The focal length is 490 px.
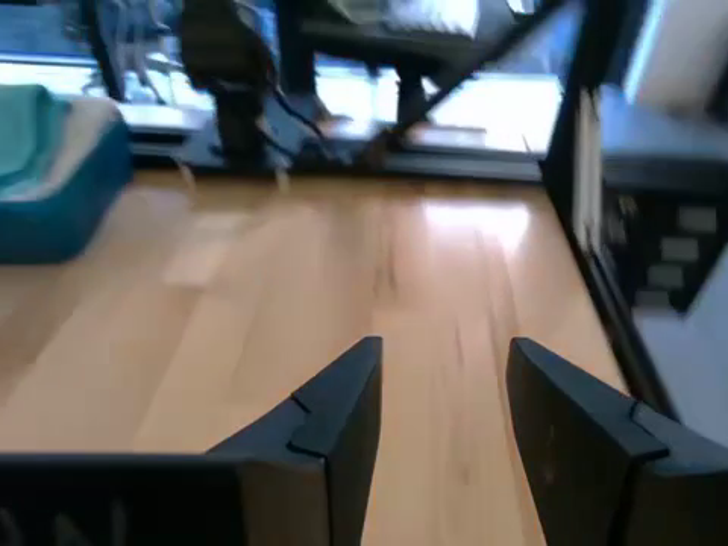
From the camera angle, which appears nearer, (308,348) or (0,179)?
(308,348)

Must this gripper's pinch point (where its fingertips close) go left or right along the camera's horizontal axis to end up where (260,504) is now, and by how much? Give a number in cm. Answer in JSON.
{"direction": "left", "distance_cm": 2.8}

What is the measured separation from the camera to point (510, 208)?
20.49 inches

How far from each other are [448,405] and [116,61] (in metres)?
2.159

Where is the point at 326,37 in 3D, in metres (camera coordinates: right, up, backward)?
(-0.061, 0.401, -0.842)

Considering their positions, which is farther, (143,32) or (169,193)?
(143,32)

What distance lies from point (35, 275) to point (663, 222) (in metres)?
0.648

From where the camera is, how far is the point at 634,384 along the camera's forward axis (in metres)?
0.335

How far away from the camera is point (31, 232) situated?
423 millimetres

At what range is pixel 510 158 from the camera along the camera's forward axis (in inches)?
22.68

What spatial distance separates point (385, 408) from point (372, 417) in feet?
0.830

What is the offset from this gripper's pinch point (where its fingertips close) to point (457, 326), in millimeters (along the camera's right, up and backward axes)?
(55, -23, -278)

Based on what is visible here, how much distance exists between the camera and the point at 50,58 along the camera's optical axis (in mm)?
2844

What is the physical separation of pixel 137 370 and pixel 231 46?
0.312m

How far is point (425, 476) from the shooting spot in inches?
11.41

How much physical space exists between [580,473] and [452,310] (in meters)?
0.335

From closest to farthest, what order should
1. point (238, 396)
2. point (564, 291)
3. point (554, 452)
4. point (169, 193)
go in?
1. point (554, 452)
2. point (238, 396)
3. point (564, 291)
4. point (169, 193)

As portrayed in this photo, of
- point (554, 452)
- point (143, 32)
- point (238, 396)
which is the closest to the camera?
point (554, 452)

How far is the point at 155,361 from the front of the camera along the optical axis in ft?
1.193

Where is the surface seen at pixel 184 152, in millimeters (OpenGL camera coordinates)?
(-201, 135, -570)

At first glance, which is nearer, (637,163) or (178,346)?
(178,346)

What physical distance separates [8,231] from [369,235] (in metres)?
0.299

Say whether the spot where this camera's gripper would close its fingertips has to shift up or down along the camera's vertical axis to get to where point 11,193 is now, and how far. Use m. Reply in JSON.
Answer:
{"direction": "up", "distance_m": 0.085}

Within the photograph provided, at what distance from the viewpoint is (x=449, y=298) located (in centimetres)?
41.2

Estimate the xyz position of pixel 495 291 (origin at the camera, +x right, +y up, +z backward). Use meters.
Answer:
(0.114, -0.016, -0.417)

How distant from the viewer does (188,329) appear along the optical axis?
389 mm

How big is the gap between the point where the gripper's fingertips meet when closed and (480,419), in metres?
0.232
